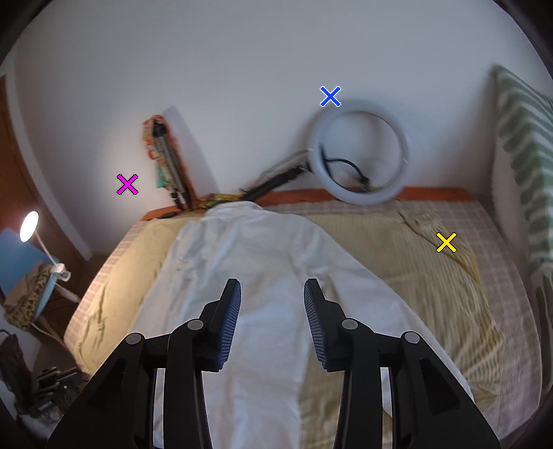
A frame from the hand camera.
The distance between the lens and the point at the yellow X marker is 31 cm.
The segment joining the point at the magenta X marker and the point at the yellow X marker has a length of 102 cm.
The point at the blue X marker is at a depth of 40 cm.
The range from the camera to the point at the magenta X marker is 71 cm.
